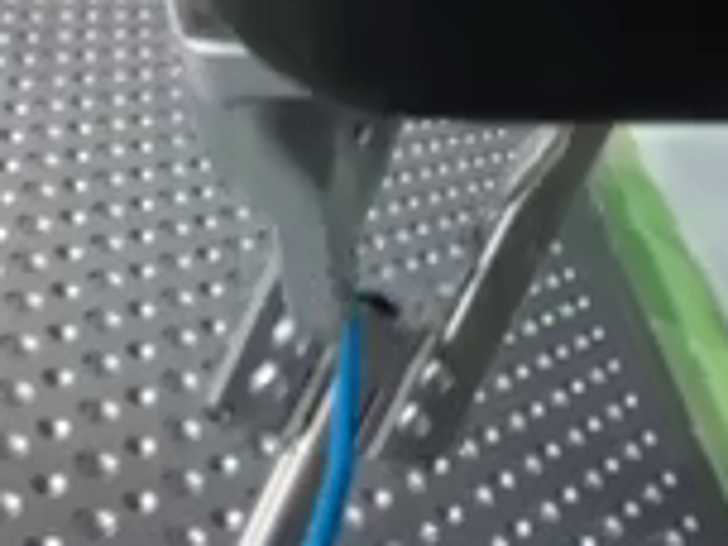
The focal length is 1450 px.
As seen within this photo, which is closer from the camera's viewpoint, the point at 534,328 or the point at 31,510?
the point at 31,510

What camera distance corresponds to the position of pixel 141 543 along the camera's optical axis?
32.0 centimetres

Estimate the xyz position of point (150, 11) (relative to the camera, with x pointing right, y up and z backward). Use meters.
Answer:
(-0.085, 0.105, -0.590)

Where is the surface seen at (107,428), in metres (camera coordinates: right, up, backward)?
(-0.060, -0.036, -0.349)

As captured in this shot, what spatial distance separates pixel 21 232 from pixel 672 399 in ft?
0.70

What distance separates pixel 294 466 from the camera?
0.624 feet

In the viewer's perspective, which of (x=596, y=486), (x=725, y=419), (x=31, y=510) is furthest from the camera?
(x=725, y=419)

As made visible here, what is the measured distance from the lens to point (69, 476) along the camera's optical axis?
1.080 feet

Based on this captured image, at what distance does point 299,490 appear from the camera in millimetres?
191

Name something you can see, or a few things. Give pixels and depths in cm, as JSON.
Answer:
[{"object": "forked clip", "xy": [452, 332], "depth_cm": 18.0}]

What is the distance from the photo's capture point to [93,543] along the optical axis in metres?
0.31

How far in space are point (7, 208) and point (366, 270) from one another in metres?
0.11

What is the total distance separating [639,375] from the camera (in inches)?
18.91

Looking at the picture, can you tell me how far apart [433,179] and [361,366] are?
38.1cm

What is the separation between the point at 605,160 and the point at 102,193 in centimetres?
28.6

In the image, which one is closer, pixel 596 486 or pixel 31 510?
pixel 31 510

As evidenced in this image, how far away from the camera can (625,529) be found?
1.306 ft

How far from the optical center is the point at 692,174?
0.70m
